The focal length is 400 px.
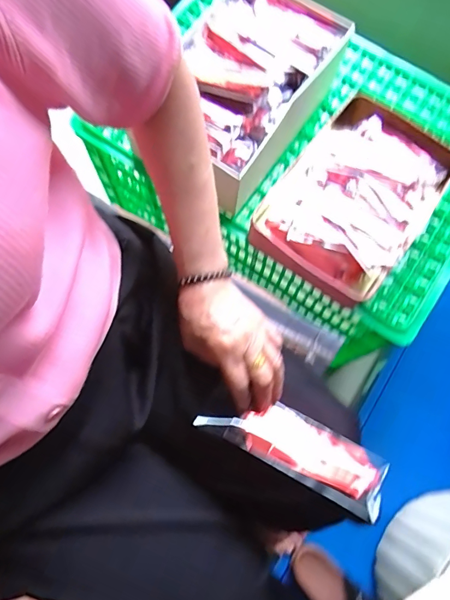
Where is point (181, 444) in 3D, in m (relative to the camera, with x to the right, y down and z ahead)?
(-0.046, 0.151, 0.423)

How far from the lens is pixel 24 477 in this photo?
0.331 meters

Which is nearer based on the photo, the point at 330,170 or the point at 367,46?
the point at 330,170

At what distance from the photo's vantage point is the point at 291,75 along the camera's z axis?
1.912ft

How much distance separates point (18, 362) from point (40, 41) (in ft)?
0.637

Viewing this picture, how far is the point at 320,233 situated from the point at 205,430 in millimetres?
334

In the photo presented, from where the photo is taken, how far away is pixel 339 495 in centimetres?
37.4

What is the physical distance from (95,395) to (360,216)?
0.429m

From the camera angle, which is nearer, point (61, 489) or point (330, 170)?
point (61, 489)

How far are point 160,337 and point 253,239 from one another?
0.828 ft

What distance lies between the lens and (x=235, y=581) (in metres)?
0.401

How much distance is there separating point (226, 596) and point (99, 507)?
154 mm

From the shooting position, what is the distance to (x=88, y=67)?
0.882ft

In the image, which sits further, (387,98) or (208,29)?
(387,98)

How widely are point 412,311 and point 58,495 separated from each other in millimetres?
519

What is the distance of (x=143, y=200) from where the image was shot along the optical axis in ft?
2.559

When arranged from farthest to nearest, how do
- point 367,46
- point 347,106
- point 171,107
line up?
point 367,46
point 347,106
point 171,107

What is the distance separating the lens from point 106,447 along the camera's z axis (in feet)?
1.210

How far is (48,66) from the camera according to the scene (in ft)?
0.749

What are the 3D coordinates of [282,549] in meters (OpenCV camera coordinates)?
(0.108, 0.470, 0.761)

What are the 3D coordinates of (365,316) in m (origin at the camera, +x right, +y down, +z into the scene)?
(0.212, 0.024, 0.608)

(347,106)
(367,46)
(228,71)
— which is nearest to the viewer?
(228,71)

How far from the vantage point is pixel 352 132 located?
679 mm
